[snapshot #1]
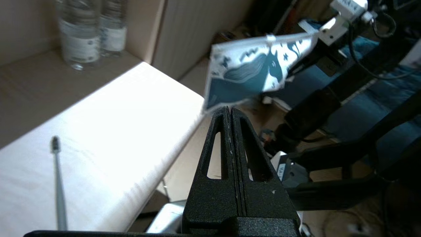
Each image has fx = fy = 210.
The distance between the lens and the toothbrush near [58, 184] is 300mm.
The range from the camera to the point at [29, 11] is 380mm.
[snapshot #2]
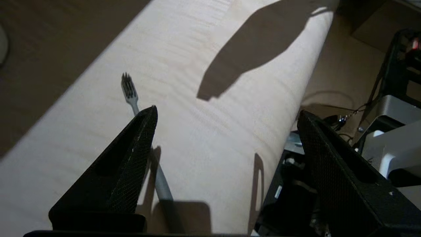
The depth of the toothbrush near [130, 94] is 195mm.
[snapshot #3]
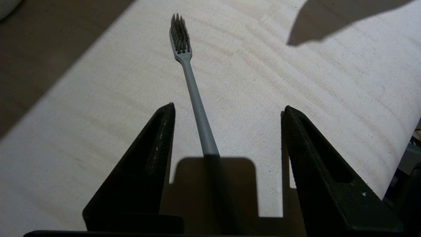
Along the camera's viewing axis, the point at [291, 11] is 129mm out.
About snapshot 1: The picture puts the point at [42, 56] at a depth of 439mm.
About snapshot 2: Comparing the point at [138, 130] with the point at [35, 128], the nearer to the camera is the point at [138, 130].
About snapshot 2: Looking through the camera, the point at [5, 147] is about 170mm away.
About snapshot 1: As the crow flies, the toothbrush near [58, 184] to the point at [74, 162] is 38mm.
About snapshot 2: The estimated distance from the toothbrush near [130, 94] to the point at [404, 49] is 597mm.
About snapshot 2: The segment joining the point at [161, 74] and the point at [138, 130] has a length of 128mm.
